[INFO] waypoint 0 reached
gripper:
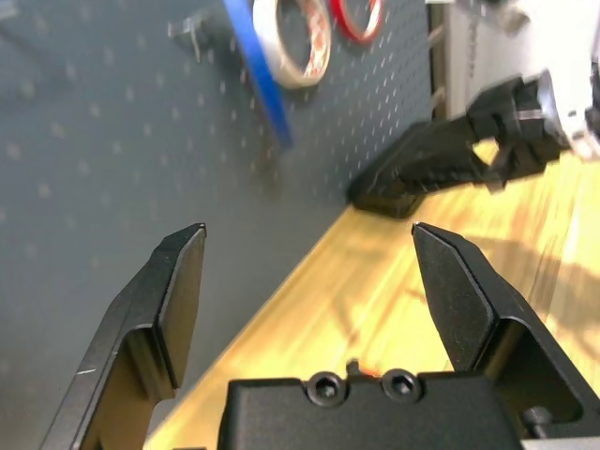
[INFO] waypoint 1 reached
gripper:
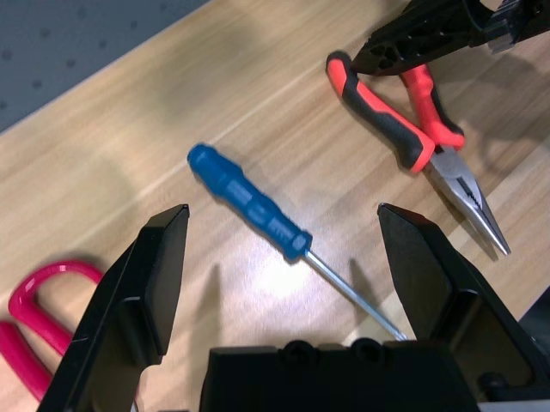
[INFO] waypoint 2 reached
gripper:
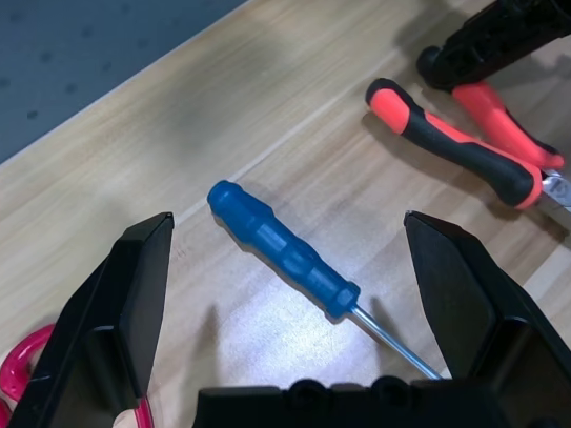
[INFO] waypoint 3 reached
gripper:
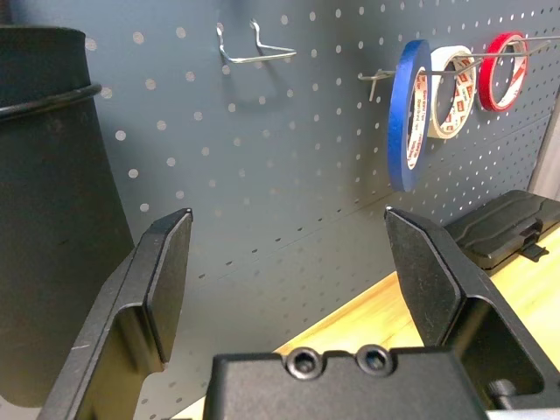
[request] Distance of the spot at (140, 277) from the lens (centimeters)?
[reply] The range from the camera to the spot at (140, 277) is 8.2 centimeters.
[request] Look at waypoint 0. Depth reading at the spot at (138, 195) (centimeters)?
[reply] Relative to the camera, the spot at (138, 195) sits at a depth of 23.2 centimeters.
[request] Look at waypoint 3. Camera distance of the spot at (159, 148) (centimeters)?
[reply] From the look of it, the spot at (159, 148) is 20.6 centimeters from the camera.
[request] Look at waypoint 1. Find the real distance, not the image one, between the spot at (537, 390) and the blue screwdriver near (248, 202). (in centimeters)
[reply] The distance of the spot at (537, 390) from the blue screwdriver near (248, 202) is about 14.0 centimeters.
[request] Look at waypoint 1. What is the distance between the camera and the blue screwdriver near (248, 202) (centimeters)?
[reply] The range from the camera to the blue screwdriver near (248, 202) is 18.1 centimeters.
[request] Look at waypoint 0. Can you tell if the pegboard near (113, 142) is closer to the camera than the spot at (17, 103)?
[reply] No
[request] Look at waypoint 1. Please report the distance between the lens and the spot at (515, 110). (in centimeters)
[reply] The spot at (515, 110) sits 22.2 centimeters from the camera.
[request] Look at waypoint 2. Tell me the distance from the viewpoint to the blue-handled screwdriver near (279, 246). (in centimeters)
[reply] Looking through the camera, the blue-handled screwdriver near (279, 246) is about 18.6 centimeters away.
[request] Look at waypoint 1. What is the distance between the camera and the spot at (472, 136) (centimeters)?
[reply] Along the camera's viewing axis, the spot at (472, 136) is 21.8 centimeters out.
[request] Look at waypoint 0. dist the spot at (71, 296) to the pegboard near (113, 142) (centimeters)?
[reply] Measured in 3D, the distance from the spot at (71, 296) to the pegboard near (113, 142) is 9.3 centimeters.
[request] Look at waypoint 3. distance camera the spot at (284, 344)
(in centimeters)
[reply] The range from the camera to the spot at (284, 344) is 35.1 centimeters.
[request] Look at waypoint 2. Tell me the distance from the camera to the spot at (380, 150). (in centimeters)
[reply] Measured from the camera, the spot at (380, 150) is 22.8 centimeters away.
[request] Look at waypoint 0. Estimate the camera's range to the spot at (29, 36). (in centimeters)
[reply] Looking through the camera, the spot at (29, 36) is about 17.6 centimeters away.
